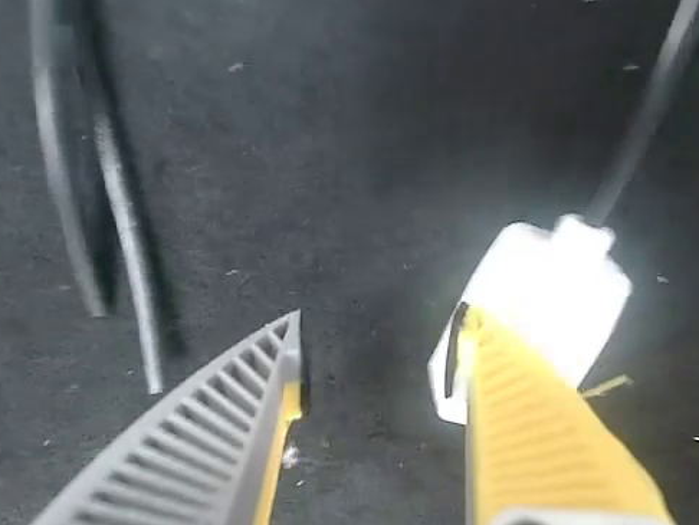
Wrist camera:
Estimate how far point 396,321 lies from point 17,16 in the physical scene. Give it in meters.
Roughly 0.11 meters

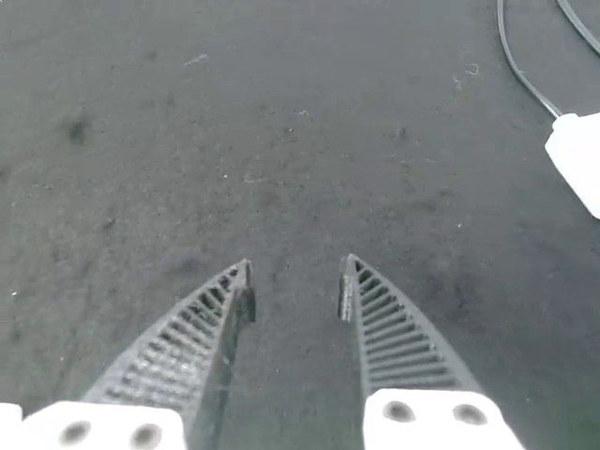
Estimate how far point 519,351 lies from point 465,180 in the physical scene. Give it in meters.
Roughly 0.08 meters

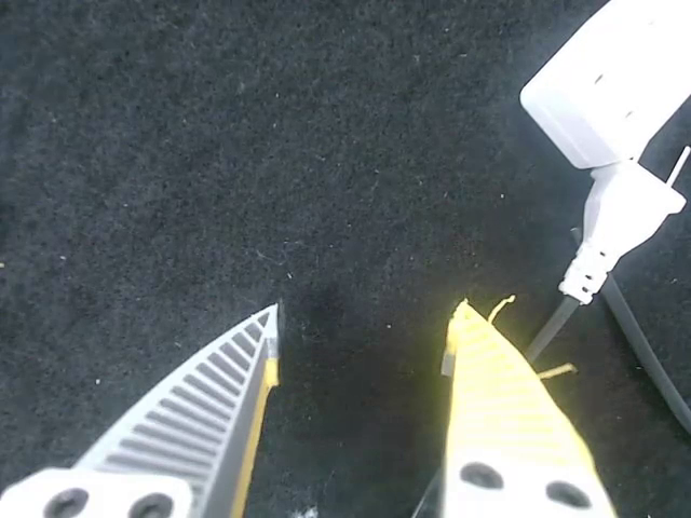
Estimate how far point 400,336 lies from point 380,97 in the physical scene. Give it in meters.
Roughly 0.07 meters

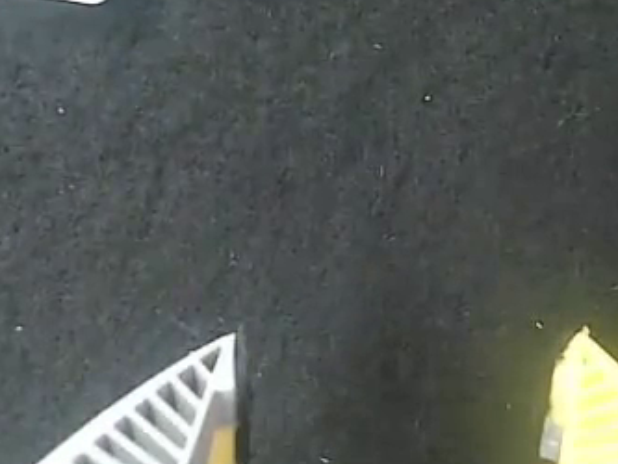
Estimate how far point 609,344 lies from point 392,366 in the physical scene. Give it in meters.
Roughly 0.05 meters

